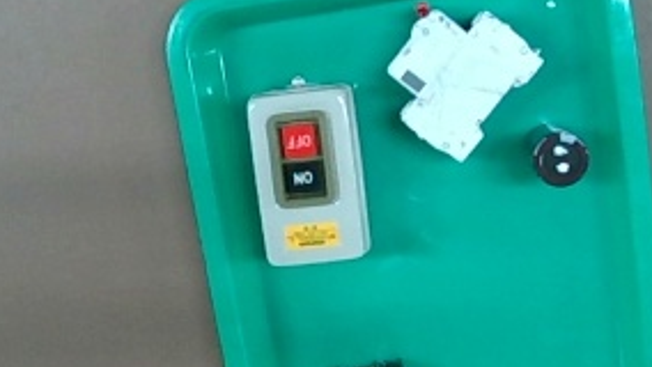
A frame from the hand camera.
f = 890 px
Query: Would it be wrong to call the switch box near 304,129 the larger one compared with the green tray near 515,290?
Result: yes
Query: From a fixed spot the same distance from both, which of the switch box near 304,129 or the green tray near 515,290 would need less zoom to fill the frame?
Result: the green tray
